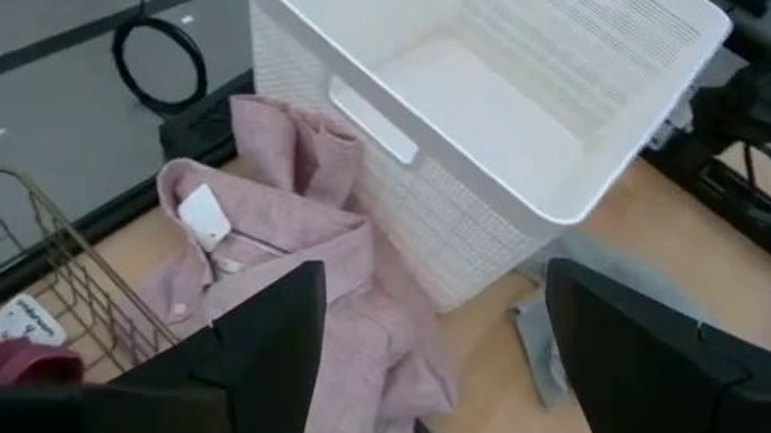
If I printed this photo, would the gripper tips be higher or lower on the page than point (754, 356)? higher
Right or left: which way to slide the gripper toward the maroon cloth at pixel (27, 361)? left
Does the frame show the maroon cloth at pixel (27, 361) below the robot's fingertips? yes
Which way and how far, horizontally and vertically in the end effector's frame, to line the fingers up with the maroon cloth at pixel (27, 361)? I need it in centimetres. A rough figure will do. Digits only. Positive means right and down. -23, 15
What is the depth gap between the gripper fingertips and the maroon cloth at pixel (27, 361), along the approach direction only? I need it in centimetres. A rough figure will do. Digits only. 16
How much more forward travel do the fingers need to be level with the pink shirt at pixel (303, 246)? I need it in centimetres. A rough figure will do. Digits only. 24
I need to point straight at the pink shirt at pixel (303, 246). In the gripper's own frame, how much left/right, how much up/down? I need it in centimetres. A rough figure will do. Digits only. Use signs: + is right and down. -7, 11
